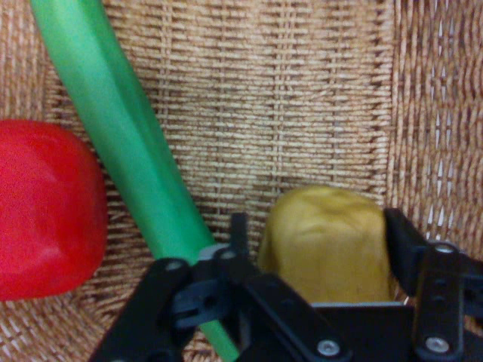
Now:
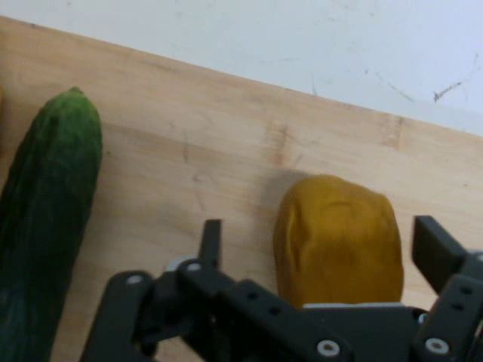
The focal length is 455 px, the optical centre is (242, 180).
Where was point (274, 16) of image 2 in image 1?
out of view
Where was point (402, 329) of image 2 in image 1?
on the gripper
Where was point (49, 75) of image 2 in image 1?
out of view
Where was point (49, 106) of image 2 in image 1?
out of view
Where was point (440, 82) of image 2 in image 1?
out of view
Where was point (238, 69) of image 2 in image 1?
out of view
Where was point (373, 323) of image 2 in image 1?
on the gripper
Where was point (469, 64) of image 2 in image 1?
out of view
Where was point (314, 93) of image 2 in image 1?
out of view
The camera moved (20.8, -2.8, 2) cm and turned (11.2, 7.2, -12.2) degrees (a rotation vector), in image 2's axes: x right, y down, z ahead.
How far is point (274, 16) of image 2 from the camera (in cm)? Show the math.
Match in image 1: out of view, so can't triangulate
Estimated depth ≈ 28.0 cm
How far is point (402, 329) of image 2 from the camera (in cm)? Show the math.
Match in image 1: it moves with the camera, so can't triangulate
Estimated depth ≈ 11.0 cm
